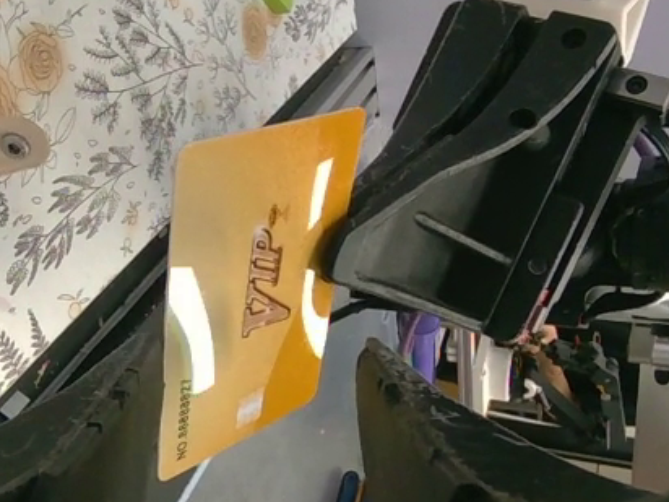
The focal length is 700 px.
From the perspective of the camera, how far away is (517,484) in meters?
0.074

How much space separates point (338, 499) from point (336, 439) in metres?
0.067

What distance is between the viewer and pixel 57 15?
0.303 meters

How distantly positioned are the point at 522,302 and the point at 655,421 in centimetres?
98.3

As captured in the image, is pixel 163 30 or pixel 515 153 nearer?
pixel 515 153

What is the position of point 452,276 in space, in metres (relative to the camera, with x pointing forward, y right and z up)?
(0.220, 0.036, -0.008)

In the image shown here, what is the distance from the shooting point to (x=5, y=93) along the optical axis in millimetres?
277

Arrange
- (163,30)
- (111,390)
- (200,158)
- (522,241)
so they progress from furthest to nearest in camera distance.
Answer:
(163,30) > (522,241) > (200,158) > (111,390)

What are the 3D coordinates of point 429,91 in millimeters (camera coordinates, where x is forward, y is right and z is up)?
(220, 29, 49)

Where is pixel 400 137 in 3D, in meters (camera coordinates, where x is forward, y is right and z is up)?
(0.202, 0.018, 0.032)

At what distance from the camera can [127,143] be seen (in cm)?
35.8

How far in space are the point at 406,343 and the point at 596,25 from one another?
0.727m

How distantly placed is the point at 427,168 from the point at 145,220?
227mm

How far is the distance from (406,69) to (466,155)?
59.0 cm

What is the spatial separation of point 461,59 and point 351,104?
48.7 centimetres

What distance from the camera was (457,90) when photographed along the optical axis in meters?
0.218

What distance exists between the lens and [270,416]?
7.13 inches

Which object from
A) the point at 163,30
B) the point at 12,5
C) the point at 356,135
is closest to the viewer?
the point at 356,135

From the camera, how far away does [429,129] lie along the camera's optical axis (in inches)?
8.10

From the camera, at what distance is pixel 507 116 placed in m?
0.208

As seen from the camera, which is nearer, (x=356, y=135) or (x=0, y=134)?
(x=356, y=135)

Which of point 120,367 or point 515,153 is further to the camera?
point 515,153

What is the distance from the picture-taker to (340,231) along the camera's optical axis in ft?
0.555
